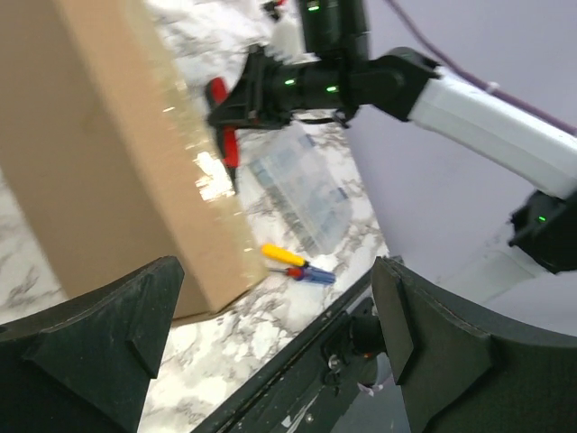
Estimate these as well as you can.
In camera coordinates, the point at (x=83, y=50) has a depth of 0.20 metres.
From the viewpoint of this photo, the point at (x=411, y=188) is 0.82 metres away.
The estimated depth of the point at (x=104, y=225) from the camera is 0.25 metres.
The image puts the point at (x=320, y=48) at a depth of 0.39 metres.
